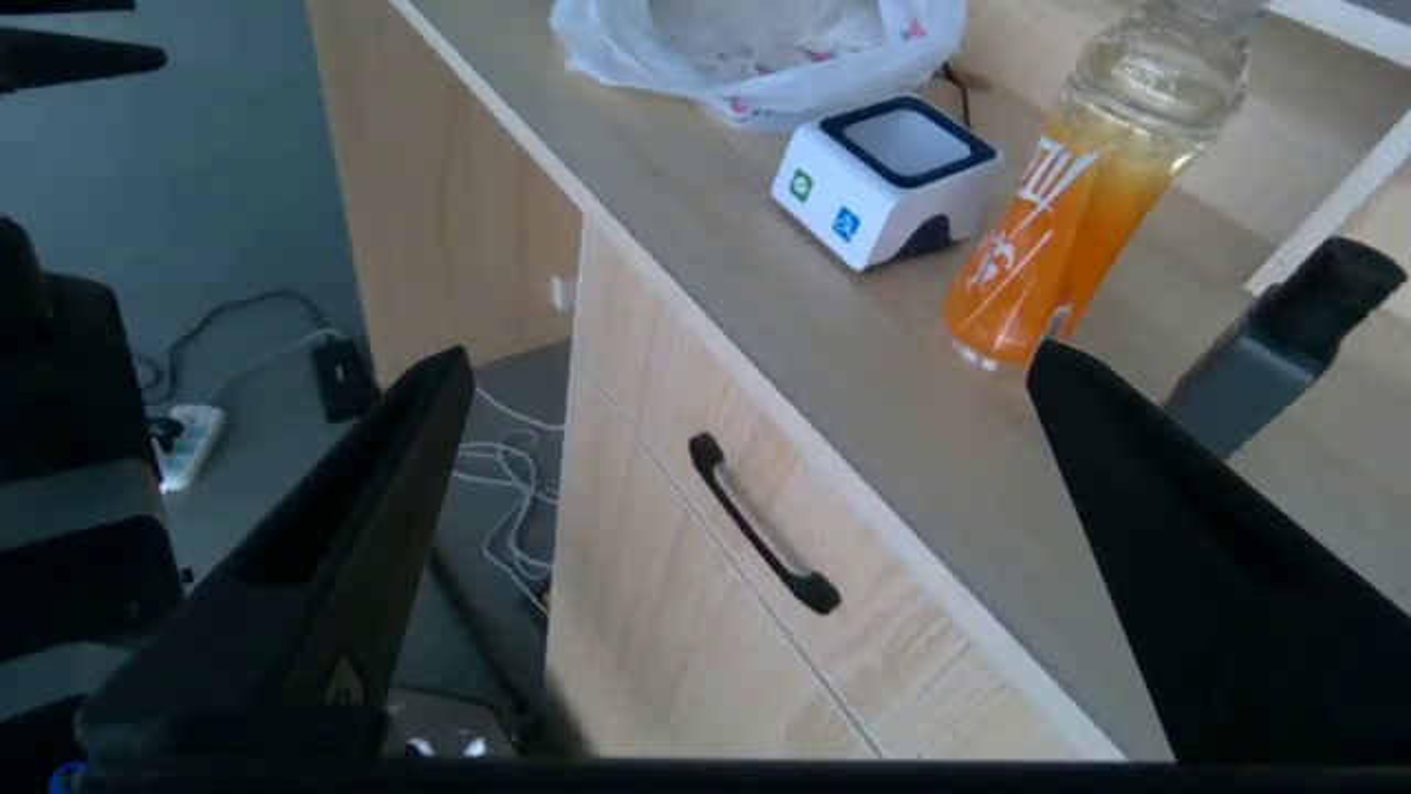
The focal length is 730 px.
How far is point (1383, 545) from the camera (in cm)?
36.1
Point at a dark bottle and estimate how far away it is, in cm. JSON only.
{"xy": [1293, 342], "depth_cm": 29.8}
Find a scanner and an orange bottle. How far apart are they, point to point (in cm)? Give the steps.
Scanner: pixel (887, 179), depth ≈ 42.1 cm
Orange bottle: pixel (1059, 210), depth ≈ 33.4 cm
Offset across the image ≈ 7.0 cm
Depth offset = 42.1 − 33.4 = 8.7 cm
Total distance = √(offset across the image² + depth offset²) = √(7.0² + 8.7²) = 11.2 cm
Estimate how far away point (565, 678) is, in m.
0.976
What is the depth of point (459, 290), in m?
1.534
